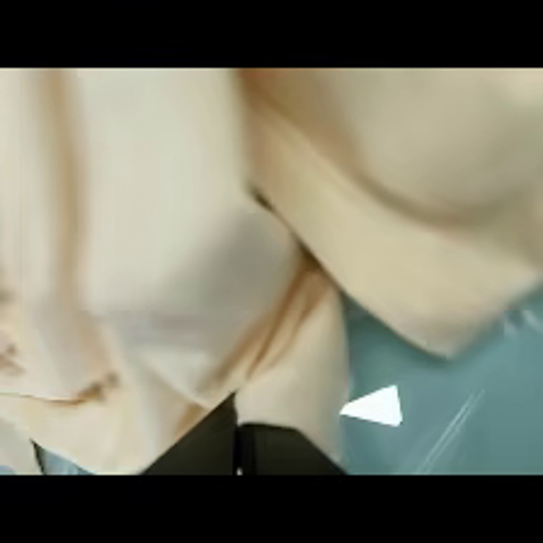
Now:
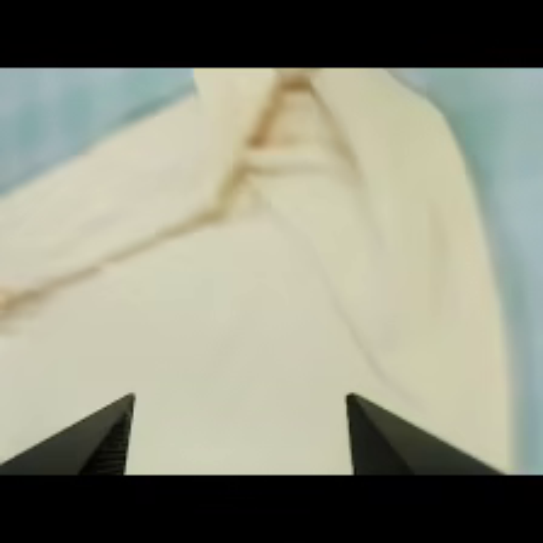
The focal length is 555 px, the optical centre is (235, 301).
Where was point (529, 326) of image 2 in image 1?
out of view
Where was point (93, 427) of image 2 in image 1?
on the gripper
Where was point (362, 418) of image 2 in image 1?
on the gripper
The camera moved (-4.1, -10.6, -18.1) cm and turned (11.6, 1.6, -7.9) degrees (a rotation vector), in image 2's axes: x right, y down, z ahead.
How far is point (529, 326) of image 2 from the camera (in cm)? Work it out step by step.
Same point in image 1: out of view, so can't triangulate
Depth by eye ≈ 27.3 cm
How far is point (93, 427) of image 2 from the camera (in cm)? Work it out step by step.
Same point in image 1: it moves with the camera, so can't triangulate
Depth by eye ≈ 16.0 cm
